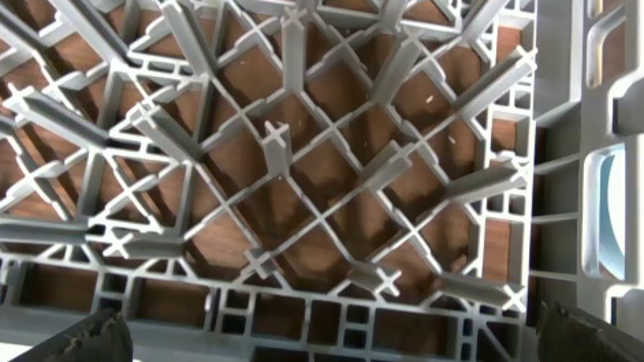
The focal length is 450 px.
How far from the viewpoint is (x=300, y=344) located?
0.247m

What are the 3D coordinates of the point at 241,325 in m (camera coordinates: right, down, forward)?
(-0.045, 0.081, 0.249)

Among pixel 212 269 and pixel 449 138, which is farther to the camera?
pixel 449 138

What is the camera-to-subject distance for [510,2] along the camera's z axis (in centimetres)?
28.8

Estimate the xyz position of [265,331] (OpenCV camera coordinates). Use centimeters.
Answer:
(-3.2, 8.5, 25.4)

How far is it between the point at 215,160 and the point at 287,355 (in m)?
0.119

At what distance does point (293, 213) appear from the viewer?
0.264 meters

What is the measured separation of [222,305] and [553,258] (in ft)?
0.609

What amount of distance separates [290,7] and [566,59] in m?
0.166

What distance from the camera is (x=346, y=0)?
0.286 metres

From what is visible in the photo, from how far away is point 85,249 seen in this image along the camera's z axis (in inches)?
9.63

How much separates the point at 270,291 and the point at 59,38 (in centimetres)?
20.0

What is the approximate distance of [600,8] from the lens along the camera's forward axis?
0.777ft

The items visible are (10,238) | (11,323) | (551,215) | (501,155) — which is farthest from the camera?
(501,155)

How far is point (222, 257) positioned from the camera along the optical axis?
0.260m

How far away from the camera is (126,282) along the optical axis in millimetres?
248

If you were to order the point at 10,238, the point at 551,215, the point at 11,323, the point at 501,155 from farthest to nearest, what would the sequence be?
the point at 501,155 > the point at 551,215 > the point at 11,323 > the point at 10,238

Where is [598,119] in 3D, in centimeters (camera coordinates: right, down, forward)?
(13.7, -3.1, 21.6)

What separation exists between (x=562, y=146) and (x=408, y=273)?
0.383 ft

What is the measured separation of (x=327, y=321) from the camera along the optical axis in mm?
255

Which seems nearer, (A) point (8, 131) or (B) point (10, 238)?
(B) point (10, 238)

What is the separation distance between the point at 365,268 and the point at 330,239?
0.039 metres

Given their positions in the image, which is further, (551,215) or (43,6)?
(43,6)
